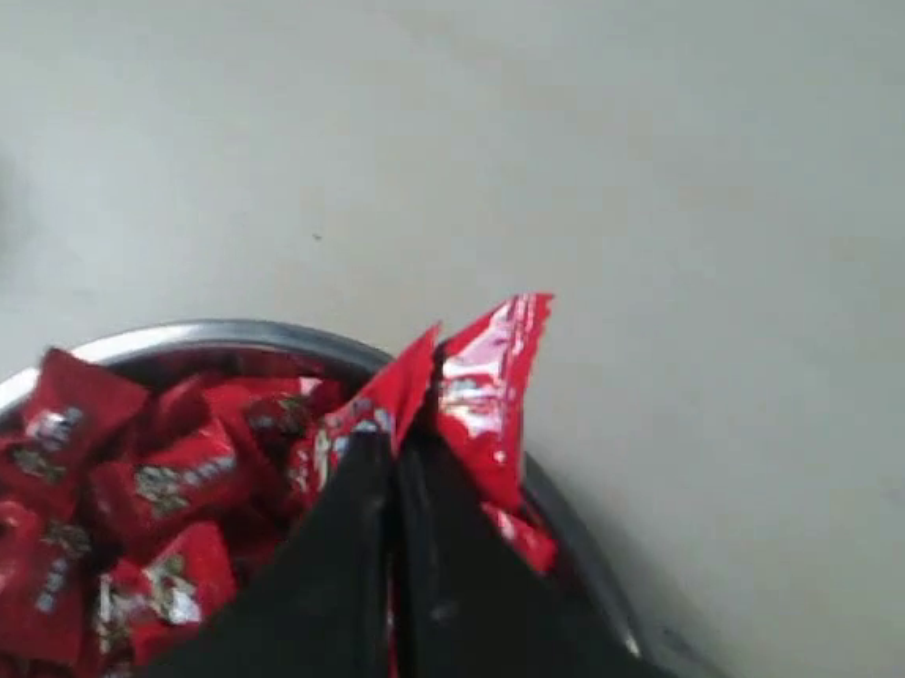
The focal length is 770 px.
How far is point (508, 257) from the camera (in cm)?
26.7
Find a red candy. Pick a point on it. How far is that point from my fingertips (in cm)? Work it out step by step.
Where the fingertips would meet: at (394, 485), depth ≈ 12.0 cm
Red candy: at (79, 406), depth ≈ 22.0 cm
Ahead = object depth − fingertip depth = 22.0 − 12.0 = 10.0 cm
Right of the fingertips ≈ -8.9 cm
Down from the fingertips ≈ 0.4 cm
Total distance = √(ahead² + right² + down²) = √(10.0² + (-8.9)² + 0.4²) = 13.4 cm
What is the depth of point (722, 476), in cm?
23.9
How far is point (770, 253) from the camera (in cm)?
26.2
